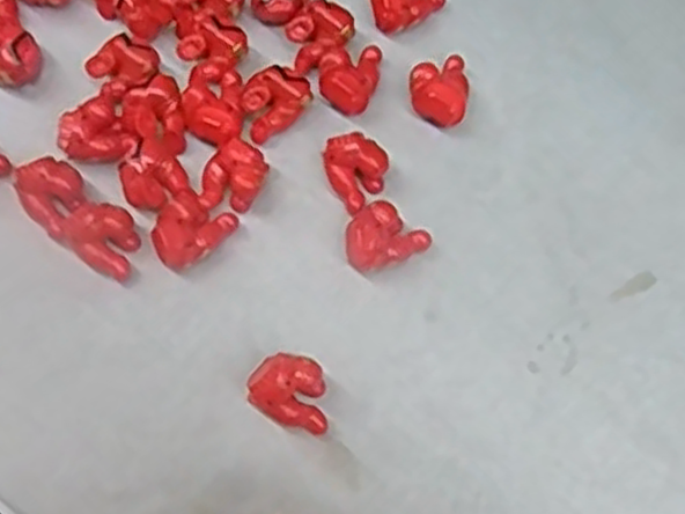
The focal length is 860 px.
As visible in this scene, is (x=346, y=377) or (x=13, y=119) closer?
(x=346, y=377)

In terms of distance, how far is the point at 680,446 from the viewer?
23.7 cm

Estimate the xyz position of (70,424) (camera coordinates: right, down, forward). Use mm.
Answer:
(-74, 45, 239)

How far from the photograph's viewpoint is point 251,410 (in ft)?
0.79

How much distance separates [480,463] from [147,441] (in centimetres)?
9.1

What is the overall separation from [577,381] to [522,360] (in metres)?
0.02

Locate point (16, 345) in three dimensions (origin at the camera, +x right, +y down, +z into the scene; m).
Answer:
(-0.091, 0.025, 0.247)

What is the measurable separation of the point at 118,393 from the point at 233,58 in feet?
0.35

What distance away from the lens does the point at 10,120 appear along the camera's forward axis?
280 millimetres

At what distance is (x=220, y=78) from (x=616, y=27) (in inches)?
5.08

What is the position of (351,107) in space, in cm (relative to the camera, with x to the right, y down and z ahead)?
(0.3, -4.6, 26.7)

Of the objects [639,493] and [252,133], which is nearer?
[639,493]

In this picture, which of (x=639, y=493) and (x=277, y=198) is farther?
(x=277, y=198)

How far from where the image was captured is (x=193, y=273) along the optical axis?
0.845 feet

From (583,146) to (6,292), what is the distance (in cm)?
17.8

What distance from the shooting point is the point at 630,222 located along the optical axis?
10.17 inches

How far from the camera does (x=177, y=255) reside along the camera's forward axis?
250 mm

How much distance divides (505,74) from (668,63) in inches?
2.08

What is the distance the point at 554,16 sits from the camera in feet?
0.92

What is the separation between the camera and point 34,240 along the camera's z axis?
259 mm

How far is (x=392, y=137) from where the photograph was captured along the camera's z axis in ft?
0.89
